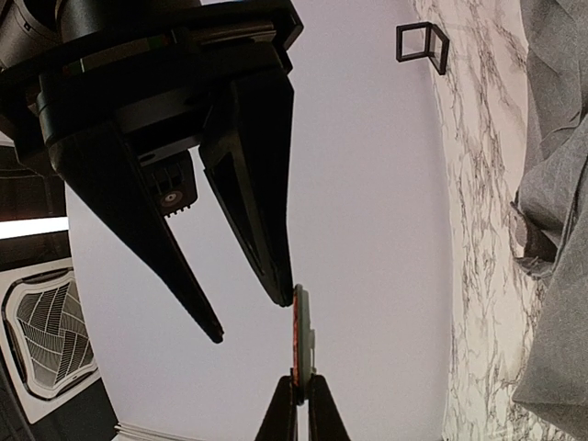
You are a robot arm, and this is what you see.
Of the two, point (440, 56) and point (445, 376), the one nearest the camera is point (440, 56).
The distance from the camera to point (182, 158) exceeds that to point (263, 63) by 7.5 cm.
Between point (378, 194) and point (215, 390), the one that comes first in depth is point (378, 194).
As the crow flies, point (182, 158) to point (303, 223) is 45.9 cm.
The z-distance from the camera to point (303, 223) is 61.0 cm.
